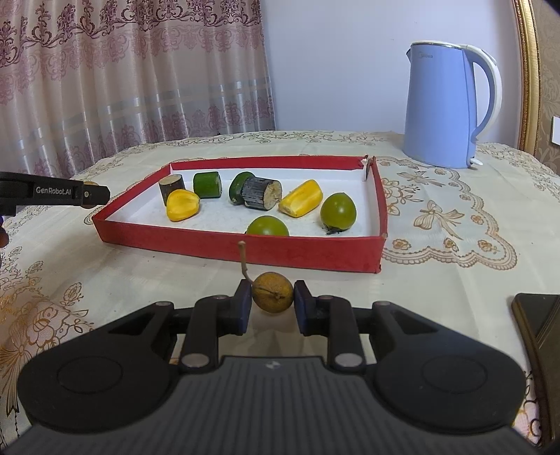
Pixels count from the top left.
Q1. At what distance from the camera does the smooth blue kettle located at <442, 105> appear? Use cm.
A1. 35.2

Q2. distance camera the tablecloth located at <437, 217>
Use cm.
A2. 25.4

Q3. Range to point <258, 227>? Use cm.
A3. 21.9

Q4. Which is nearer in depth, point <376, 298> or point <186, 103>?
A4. point <376, 298>

